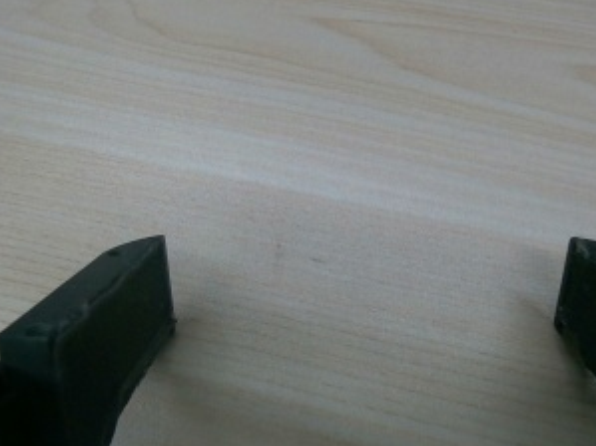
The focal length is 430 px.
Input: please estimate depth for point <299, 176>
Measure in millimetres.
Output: 121 mm
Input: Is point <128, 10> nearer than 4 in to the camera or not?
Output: No
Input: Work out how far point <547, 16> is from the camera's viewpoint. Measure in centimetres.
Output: 14.8 cm
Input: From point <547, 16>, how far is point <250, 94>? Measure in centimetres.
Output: 10.9 cm
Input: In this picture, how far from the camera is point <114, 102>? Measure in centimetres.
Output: 13.8 cm
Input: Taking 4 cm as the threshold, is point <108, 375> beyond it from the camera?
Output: Yes
